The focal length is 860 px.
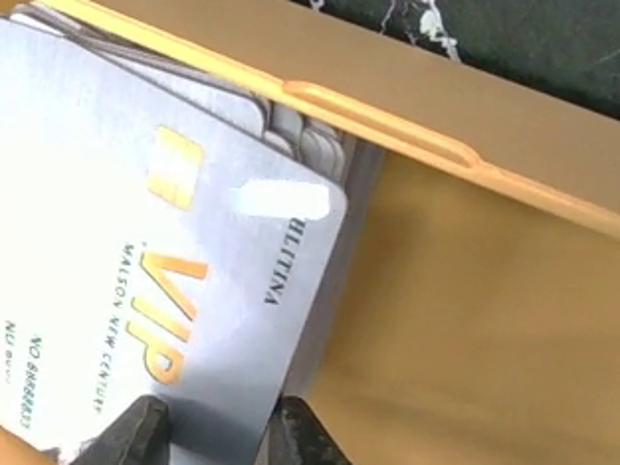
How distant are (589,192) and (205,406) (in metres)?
0.08

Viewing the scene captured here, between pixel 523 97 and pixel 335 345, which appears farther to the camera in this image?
pixel 335 345

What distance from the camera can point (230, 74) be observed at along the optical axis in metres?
0.11

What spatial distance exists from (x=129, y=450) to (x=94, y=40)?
0.06m

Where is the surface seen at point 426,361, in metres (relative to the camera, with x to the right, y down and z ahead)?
(0.021, 0.024, 0.159)

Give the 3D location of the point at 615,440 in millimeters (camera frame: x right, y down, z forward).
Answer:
(52, 36, 148)

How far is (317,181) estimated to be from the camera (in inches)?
4.80

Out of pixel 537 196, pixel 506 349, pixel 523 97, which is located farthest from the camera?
pixel 506 349

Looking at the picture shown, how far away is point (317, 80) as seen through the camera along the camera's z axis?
109 mm

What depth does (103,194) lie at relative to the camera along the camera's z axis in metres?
0.14

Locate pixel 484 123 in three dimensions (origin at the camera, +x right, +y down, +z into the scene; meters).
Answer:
(0.021, -0.013, 0.108)

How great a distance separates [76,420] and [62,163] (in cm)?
5.2

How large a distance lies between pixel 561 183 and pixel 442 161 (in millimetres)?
13

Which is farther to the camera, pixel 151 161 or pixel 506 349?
pixel 506 349

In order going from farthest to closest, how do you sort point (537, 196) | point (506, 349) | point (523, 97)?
1. point (506, 349)
2. point (523, 97)
3. point (537, 196)

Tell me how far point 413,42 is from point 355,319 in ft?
0.17

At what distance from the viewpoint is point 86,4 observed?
117 mm

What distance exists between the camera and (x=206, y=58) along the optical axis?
0.361 ft

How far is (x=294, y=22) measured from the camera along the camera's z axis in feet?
0.42

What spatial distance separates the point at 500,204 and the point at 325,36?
0.04m

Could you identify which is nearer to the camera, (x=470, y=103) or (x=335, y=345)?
(x=470, y=103)

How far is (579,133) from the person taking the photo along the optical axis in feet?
0.37

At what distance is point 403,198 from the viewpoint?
0.15m
